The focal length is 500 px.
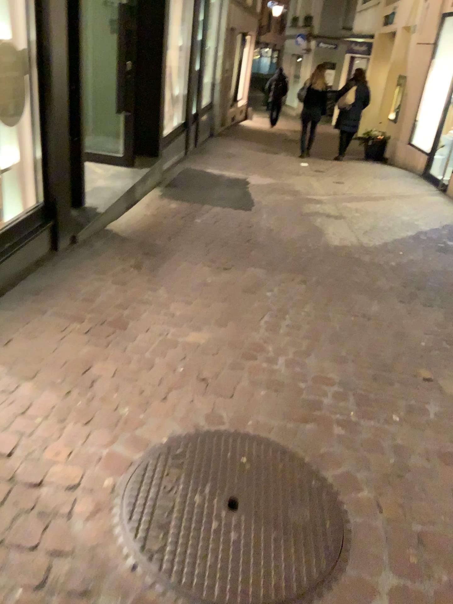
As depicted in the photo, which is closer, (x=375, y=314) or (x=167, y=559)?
(x=167, y=559)

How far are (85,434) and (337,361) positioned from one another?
1.33m

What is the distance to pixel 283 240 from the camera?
4.47m

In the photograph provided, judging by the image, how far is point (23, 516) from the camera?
56.7 inches

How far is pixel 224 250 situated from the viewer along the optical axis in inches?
156

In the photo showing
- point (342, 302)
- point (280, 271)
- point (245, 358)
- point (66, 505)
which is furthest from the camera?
point (280, 271)

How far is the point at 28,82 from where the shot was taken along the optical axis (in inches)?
111

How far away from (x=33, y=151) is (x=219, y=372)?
1766mm

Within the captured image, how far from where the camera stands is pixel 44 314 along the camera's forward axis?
257 centimetres

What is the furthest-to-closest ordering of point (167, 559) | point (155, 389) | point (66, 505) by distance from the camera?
point (155, 389) > point (66, 505) > point (167, 559)

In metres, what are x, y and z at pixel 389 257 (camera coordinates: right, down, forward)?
(1.45, -0.34, 4.46)

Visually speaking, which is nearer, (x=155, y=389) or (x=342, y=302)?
(x=155, y=389)

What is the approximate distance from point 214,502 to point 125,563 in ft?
1.12

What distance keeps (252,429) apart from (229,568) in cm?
63

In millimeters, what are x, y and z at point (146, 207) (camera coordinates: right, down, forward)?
(-752, -832, 4766)

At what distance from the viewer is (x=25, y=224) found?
9.59 ft

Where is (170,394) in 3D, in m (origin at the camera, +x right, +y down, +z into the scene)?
(-0.23, 0.41, 2.10)

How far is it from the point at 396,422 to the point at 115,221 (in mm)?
2894

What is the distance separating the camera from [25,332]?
2.38 metres

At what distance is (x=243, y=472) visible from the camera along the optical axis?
173 cm

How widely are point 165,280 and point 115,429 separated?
58.9 inches

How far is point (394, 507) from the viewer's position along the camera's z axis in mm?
1666
